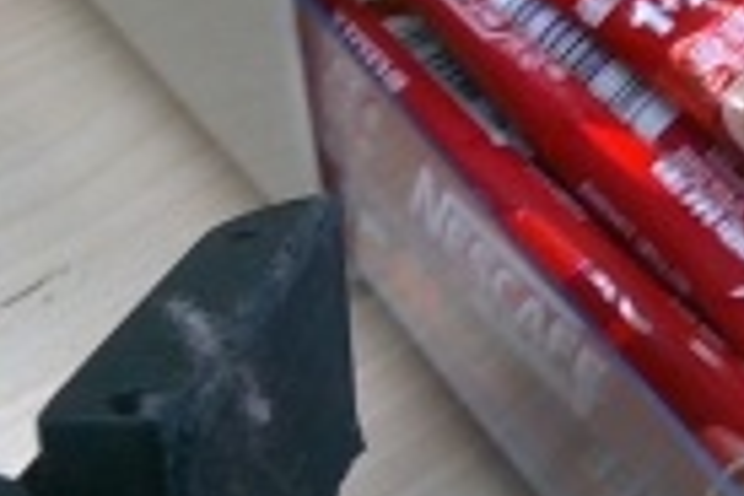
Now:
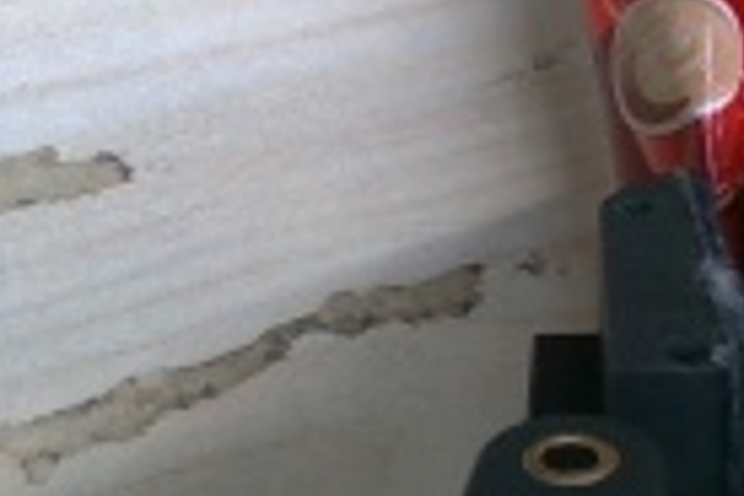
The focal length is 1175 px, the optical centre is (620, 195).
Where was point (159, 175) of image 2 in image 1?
out of view
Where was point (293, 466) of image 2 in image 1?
out of view
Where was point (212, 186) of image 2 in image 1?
out of view
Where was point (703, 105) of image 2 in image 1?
out of view
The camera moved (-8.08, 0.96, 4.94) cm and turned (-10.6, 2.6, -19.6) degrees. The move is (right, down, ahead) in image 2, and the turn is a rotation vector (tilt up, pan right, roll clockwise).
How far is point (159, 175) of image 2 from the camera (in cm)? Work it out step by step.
In image 1: out of view, so can't triangulate
Depth ≈ 11.8 cm
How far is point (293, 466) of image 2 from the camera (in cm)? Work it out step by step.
In image 1: out of view, so can't triangulate
Depth ≈ 11.1 cm
